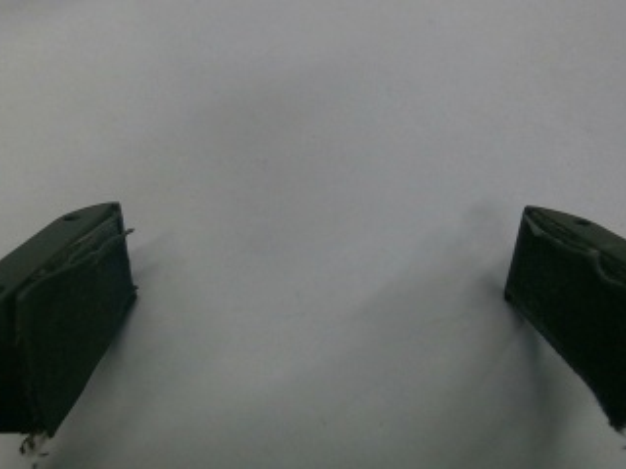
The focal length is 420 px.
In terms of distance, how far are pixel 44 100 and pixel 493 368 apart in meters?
0.131

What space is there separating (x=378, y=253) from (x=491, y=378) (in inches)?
1.39

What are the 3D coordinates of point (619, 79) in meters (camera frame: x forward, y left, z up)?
(0.133, -0.093, 0.047)

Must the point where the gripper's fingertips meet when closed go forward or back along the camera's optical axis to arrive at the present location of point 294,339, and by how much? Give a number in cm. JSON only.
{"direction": "back", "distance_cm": 2.3}

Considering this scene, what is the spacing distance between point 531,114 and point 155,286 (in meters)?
0.113

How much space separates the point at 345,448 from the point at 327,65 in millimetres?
102

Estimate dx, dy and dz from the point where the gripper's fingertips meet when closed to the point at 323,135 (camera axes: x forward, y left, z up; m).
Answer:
(0.001, 0.002, 0.033)

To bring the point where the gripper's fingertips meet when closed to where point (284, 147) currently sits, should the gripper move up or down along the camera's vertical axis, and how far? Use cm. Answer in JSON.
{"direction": "up", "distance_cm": 2.9}

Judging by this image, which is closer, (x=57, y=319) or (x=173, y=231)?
(x=57, y=319)

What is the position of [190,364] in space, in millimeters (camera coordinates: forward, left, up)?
(86, 25, -27)

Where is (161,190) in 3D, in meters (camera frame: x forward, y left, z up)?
(0.102, 0.037, 0.011)

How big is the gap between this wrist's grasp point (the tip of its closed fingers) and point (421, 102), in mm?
53

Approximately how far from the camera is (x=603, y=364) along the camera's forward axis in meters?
0.066

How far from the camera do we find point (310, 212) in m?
0.104

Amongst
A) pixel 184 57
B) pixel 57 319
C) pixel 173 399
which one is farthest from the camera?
pixel 184 57

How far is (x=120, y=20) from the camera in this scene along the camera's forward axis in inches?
4.99

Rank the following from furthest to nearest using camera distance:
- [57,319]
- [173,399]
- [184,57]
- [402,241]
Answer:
[184,57]
[402,241]
[173,399]
[57,319]

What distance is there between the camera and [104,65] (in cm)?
11.9

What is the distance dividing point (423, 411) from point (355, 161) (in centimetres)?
6.1

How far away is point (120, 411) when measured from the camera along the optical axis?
0.082m

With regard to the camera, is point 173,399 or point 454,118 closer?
point 173,399

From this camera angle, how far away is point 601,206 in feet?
0.365

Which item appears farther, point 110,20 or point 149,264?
point 110,20

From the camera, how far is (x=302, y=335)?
91mm

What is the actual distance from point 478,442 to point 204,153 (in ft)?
0.295

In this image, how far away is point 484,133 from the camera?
11.9 centimetres

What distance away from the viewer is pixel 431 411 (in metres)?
0.086
